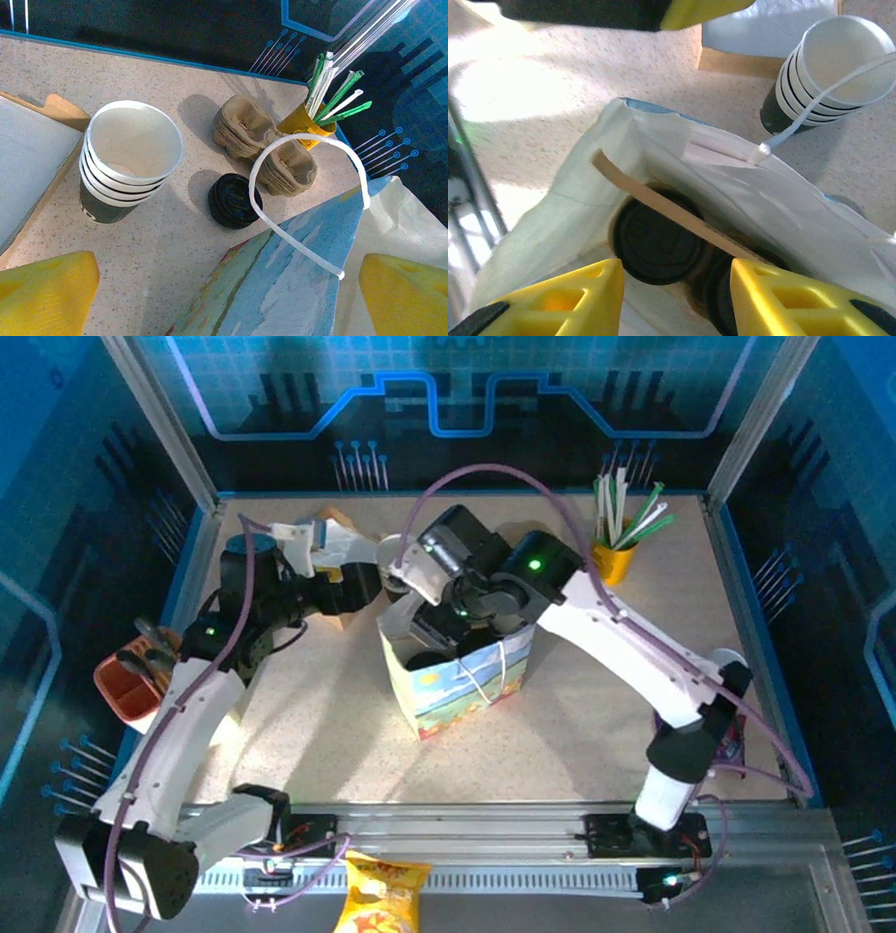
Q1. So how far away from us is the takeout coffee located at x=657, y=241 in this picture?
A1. 24.5 cm

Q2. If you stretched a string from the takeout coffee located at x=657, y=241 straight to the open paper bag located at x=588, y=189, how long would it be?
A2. 11.3 cm

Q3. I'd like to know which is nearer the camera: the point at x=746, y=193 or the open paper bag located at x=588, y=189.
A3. The open paper bag located at x=588, y=189

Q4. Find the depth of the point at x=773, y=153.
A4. 39.3 cm

